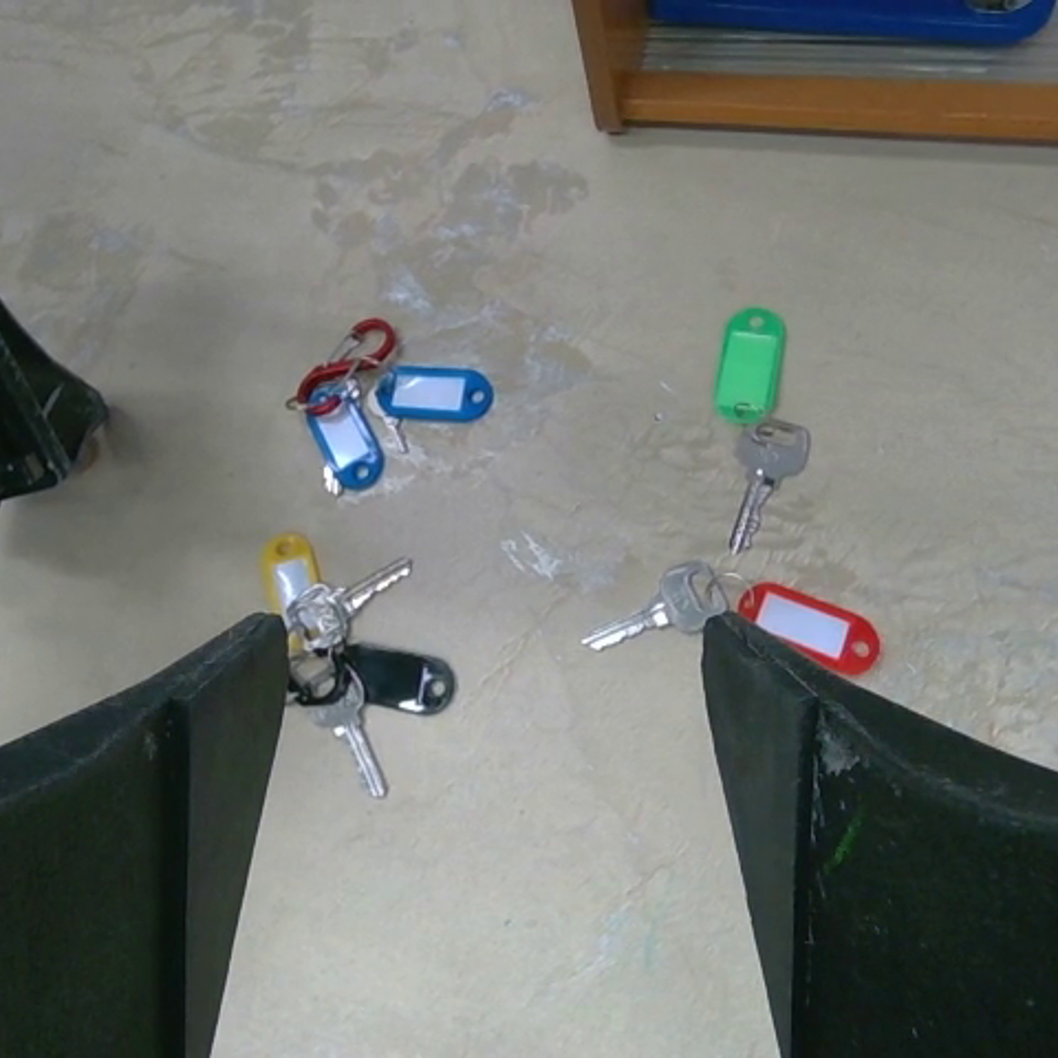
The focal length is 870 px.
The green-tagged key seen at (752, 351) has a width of 2.2 cm.
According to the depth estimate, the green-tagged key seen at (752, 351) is 33.0 cm from the camera.
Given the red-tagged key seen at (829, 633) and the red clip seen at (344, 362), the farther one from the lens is the red clip.
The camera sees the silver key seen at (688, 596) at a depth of 31.5 cm.
